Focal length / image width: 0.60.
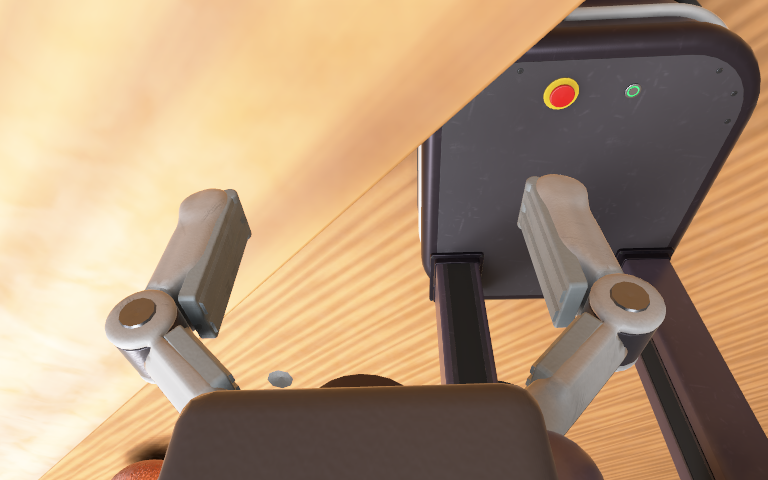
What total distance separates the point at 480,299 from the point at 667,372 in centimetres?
30.8

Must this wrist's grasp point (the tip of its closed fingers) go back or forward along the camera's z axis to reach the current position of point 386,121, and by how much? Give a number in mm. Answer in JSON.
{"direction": "forward", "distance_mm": 39}

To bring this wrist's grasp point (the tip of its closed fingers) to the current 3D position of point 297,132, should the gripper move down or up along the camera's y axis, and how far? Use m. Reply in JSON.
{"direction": "up", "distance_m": 0.028}

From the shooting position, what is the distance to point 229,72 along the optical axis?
0.15 meters

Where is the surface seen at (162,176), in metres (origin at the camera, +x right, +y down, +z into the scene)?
(-0.084, -0.024, 0.177)

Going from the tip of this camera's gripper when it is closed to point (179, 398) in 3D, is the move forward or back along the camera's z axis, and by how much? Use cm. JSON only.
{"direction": "back", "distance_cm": 3.9}

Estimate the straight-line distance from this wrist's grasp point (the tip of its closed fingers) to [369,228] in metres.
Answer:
1.11

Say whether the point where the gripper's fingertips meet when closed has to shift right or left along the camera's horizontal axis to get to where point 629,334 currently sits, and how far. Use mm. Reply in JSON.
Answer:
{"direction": "right", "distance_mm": 44}

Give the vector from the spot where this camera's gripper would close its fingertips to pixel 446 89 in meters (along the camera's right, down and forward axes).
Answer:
(0.021, -0.039, 0.030)

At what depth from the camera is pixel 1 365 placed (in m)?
0.28

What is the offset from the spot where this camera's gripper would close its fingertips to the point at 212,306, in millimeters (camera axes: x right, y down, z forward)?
(-36, 24, -20)

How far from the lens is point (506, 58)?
142 mm

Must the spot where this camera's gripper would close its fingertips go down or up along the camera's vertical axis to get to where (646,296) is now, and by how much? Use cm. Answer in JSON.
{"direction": "down", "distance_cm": 2.0}

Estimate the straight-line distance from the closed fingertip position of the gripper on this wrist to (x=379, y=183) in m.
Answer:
1.01

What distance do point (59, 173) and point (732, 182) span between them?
1.32m

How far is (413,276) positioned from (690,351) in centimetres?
74.5

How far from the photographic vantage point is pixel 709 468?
0.64m

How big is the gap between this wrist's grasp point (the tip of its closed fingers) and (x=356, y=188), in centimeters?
6.2

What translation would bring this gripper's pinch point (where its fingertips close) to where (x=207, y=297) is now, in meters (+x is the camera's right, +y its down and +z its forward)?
(-0.036, 0.021, -0.024)

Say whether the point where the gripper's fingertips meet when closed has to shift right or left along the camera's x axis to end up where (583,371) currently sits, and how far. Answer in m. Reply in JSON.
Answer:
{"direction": "right", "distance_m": 0.034}
